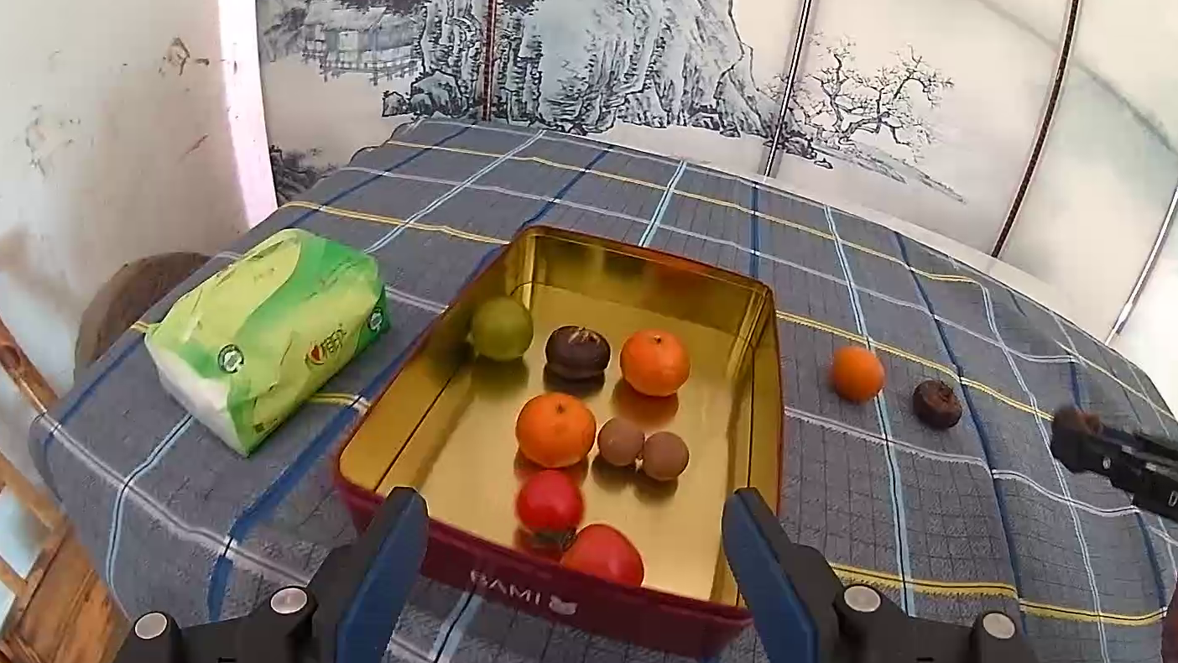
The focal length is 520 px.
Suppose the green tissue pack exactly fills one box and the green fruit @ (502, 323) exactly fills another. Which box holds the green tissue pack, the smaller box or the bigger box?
the bigger box
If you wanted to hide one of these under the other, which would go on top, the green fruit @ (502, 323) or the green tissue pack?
the green tissue pack
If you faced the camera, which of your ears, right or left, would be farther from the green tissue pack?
left
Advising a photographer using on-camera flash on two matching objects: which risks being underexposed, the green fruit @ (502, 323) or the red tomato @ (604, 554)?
the green fruit
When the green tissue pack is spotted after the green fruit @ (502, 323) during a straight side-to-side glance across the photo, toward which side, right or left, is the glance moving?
left
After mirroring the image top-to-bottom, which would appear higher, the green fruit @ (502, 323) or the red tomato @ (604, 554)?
the red tomato
